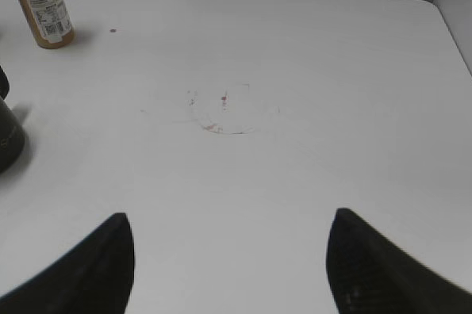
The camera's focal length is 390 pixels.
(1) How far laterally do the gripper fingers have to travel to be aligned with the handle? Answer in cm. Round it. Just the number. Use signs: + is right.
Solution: -25
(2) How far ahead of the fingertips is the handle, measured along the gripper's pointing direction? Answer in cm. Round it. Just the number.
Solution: 33
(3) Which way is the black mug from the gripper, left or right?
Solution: left
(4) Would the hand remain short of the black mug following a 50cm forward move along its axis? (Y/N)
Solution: N
